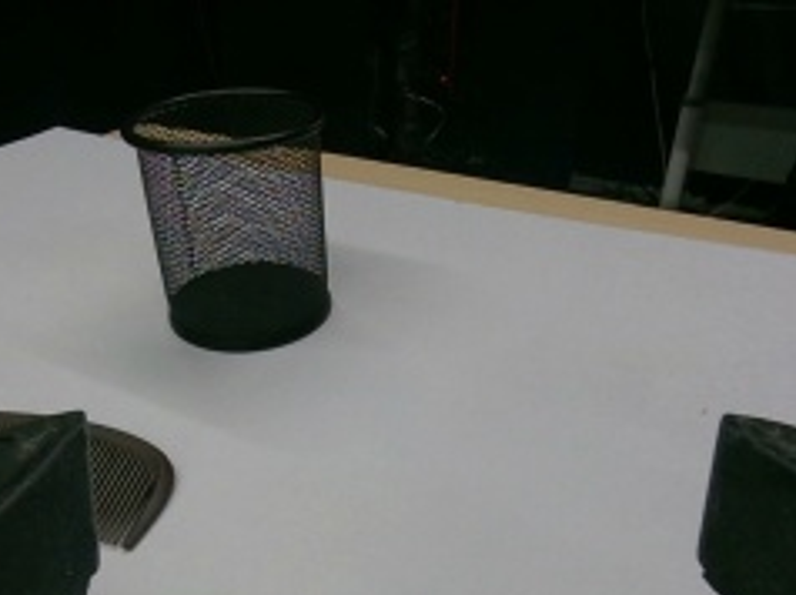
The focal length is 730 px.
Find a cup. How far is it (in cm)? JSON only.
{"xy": [229, 249], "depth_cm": 31.4}
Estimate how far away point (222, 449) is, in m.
0.29
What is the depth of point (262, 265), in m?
0.32
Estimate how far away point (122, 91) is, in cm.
150.8
